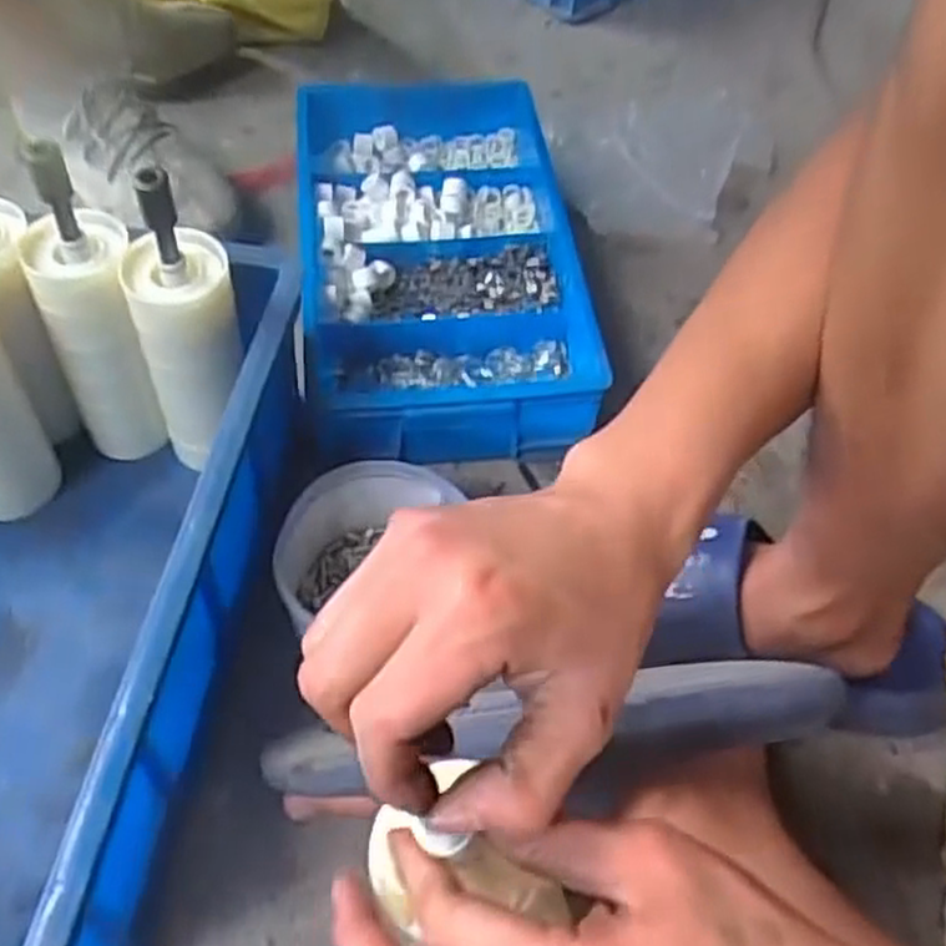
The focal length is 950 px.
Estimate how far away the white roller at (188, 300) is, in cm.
56.6
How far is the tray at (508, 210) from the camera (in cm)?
73.8
